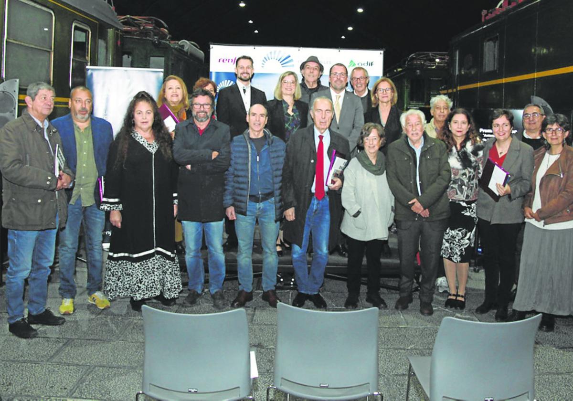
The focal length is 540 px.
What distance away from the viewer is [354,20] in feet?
72.1

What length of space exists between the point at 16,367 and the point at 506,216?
3863mm

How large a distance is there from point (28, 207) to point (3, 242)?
7.21 feet

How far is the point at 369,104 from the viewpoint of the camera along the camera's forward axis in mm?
5656

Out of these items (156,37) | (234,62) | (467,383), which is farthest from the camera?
(156,37)

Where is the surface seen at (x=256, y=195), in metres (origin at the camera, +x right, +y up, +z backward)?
(-0.26, 0.04, -4.59)

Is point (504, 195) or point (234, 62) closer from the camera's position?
point (504, 195)

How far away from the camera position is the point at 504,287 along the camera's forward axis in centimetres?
459

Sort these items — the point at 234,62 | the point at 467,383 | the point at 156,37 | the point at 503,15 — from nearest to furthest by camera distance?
the point at 467,383
the point at 503,15
the point at 234,62
the point at 156,37

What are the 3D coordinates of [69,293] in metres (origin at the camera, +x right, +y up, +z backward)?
(-1.85, -0.80, -4.59)

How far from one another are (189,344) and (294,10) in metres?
26.6

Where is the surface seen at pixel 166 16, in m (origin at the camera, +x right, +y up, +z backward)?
(-4.12, 6.33, -18.47)

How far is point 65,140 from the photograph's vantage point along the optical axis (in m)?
4.39

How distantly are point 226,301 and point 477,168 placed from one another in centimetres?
256

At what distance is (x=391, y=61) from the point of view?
22188 mm

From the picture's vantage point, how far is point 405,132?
4.70m

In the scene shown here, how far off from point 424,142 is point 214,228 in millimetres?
1975

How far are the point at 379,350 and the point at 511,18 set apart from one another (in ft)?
16.2

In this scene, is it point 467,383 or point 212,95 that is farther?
point 212,95

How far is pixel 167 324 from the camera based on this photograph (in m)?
2.29

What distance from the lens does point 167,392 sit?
2340mm

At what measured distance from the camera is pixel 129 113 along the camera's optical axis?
437 cm

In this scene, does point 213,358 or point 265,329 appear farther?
point 265,329
